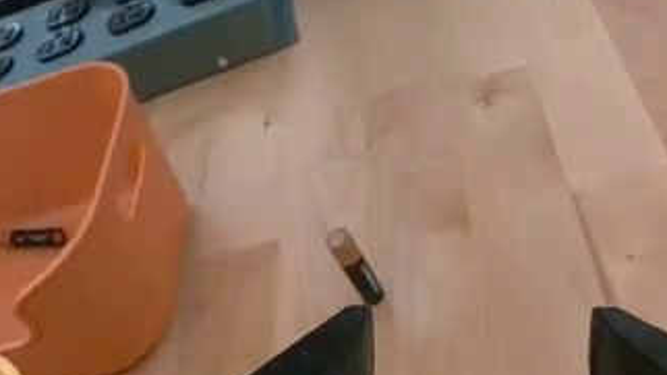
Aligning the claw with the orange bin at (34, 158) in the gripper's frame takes 22.3 centimeters to the left and 3.5 centimeters down.
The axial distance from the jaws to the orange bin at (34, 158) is 24.7 centimeters.
